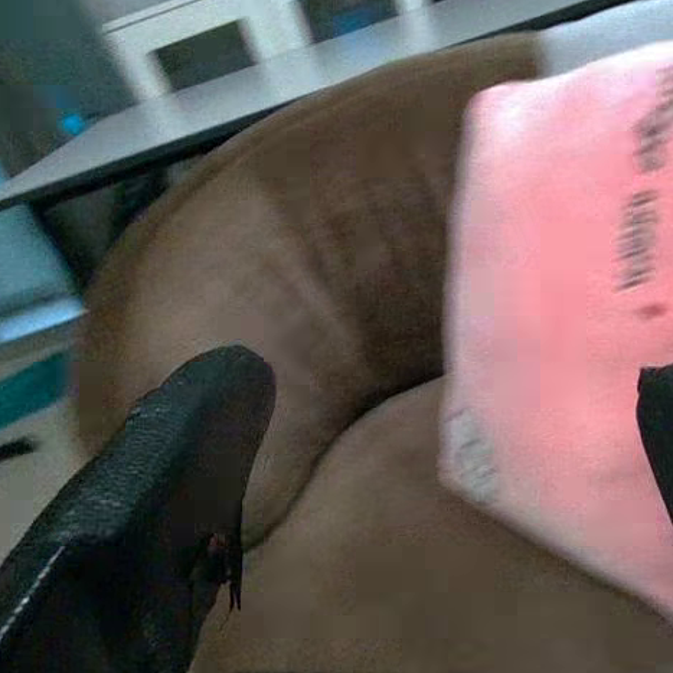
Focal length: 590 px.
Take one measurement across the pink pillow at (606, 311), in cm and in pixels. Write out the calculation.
Actual size ≈ 35.7 cm
Opposite edges: (555, 551), (664, 43)
Apparent size = √((664 − 555)² + (551 − 43)²) = 520 px
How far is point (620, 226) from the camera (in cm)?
36.2
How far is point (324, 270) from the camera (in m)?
0.674
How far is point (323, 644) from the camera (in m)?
0.495
